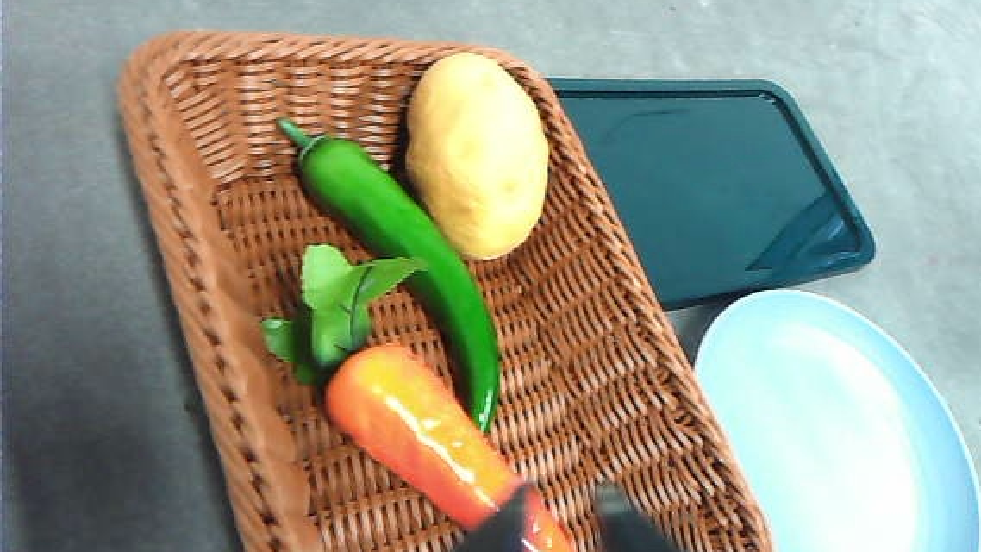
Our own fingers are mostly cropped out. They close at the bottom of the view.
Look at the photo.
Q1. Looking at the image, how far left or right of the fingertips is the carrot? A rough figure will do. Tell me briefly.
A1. Roughly 5 cm left for the carrot.

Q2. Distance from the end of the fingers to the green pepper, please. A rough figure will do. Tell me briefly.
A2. 23 cm.

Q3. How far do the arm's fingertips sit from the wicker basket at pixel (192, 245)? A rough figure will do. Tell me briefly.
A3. About 21 cm straight-line.

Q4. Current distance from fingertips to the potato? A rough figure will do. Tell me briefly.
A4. roughly 25 cm

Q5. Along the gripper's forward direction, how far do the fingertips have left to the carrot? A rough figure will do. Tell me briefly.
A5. Still 16 cm.

